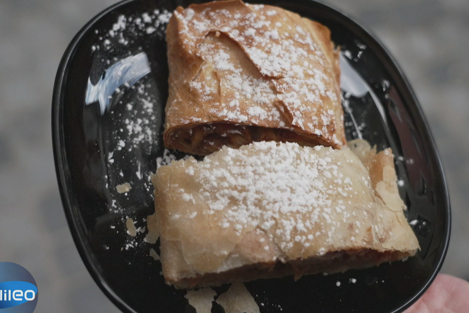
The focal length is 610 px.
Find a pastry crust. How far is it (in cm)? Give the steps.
Location: (277, 214)
Edge pixels: (147, 222), (404, 206)
Size in the image = sqrt((404 - 147)^2 + (222 - 206)^2) = 257 px
Real size ≈ 12.3 cm
Depth = focal length * real size / size in the image = 610 * 12.3 / 257 = 29.2 cm
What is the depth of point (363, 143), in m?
0.357
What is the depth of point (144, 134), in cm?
32.8
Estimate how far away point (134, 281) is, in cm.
28.9
